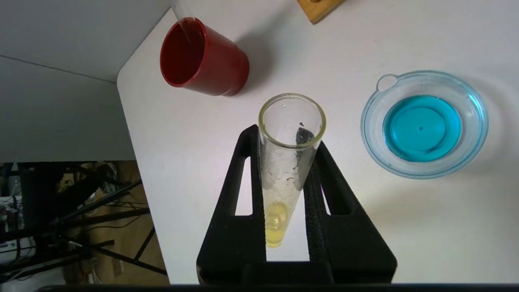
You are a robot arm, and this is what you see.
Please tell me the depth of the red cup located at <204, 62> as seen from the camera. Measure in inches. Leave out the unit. 11.2
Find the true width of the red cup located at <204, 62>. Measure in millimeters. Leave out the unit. 72
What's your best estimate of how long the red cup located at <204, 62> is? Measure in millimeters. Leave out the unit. 112
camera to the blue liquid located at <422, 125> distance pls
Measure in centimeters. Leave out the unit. 24.5
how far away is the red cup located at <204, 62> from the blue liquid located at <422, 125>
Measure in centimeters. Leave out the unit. 22.8
